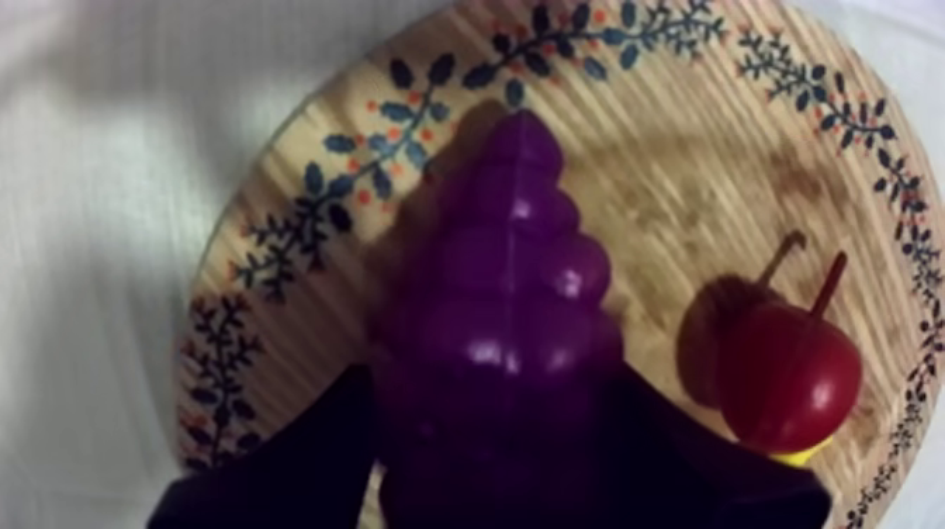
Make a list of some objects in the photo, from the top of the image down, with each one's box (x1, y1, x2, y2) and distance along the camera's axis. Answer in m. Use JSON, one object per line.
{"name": "round wooden plate", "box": [177, 0, 945, 528], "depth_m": 0.152}
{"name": "red toy cherry", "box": [717, 253, 862, 453], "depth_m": 0.135}

